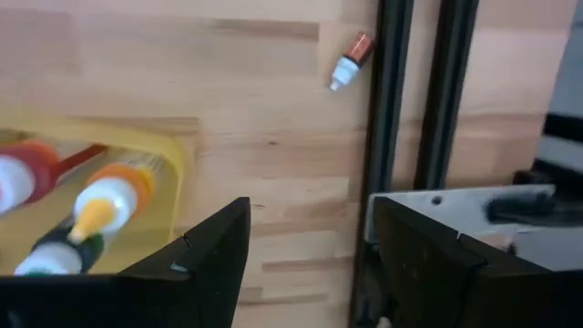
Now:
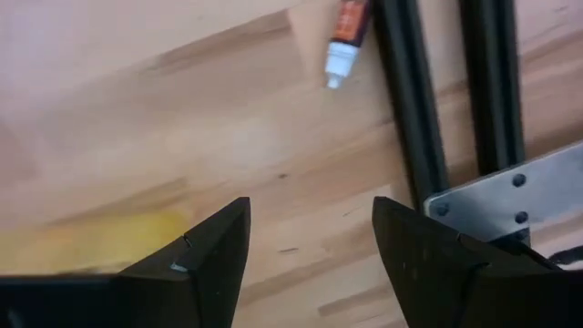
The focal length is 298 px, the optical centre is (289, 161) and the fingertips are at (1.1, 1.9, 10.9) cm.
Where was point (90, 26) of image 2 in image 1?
out of view
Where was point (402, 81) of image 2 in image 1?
[381, 101]
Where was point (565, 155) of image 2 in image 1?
[472, 193]
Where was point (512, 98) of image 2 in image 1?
[447, 140]
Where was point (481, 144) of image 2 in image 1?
[420, 166]
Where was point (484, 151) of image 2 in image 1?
[420, 173]
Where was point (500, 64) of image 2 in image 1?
[446, 113]
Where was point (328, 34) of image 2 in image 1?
[342, 51]
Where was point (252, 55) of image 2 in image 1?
[284, 45]
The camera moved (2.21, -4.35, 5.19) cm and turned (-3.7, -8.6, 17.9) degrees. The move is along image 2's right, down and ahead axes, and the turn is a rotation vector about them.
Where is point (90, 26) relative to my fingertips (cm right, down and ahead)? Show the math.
Match in image 1: out of view, so can't triangulate
Depth by eye ≈ 16.7 cm
Right of the camera ≈ -11.4 cm
Down from the camera ≈ -7.7 cm
From the fingertips = (right, down, depth) - fingertips = (-11.4, -7.7, 16.7) - (1.1, 1.9, 10.9) = (-12.5, -9.6, 5.8) cm
Between the fingers? no
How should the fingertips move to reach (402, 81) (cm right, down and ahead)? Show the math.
Match in image 1: (381, 101)
Lens distortion: small
Without the rotation = (381, 101) rotated by (3.7, 8.6, -17.9) degrees = (406, 42)
Disparity in y = 42 - 81 = -39 px
Pixels from centre = 42 - 161 = -119 px
Depth = (focal length * move down - pixels from centre * move ahead) / disparity = (298 * (-4.35) - (-119) * 5.19) / (-39) = (-1296.3 - (-617.61)) / (-39) = -678.69 / (-39) = 17.4 cm
Right of the camera = (x - centre x) * depth / focal length = (402 - 289) * 17.4 / 298 = 6.6 cm
Down from the camera = (y - centre y) * depth / focal length = (81 - 161) * 17.4 / 298 = -4.7 cm
From the fingertips = (right, down, depth) - fingertips = (6.6, -4.7, 17.4) - (1.1, 1.9, 10.9) = (5.5, -6.6, 6.5) cm
Between the fingers? no
